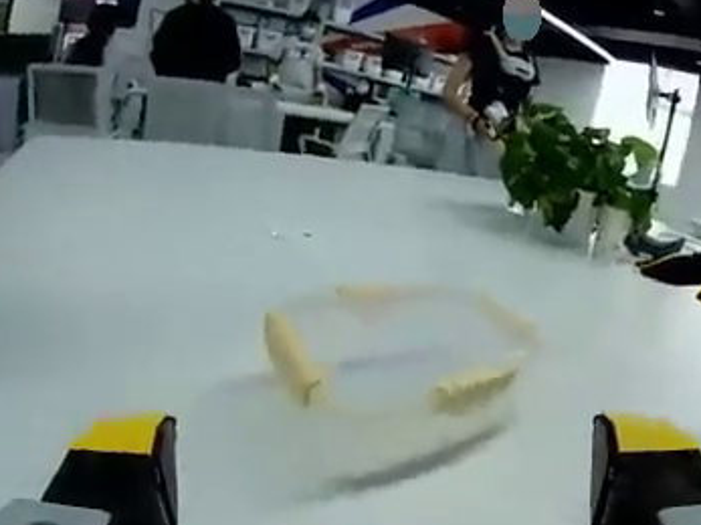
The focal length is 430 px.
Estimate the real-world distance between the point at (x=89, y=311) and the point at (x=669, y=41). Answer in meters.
The point at (x=89, y=311) and the point at (x=669, y=41) are 5.962 m apart.
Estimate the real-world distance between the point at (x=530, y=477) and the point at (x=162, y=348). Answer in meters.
The point at (x=530, y=477) and the point at (x=162, y=348) are 0.280 m apart.
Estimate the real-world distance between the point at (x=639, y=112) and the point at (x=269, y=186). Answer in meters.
The point at (x=639, y=112) and the point at (x=269, y=186) are 5.681 m apart.
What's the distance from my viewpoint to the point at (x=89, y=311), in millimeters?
The point at (x=89, y=311) lies at roughly 318 mm from the camera.
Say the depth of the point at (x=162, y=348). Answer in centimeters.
The distance between the lens and the point at (x=162, y=348) is 30.5 cm.
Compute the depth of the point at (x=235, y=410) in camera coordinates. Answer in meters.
The point at (x=235, y=410) lies at roughly 0.266 m from the camera.
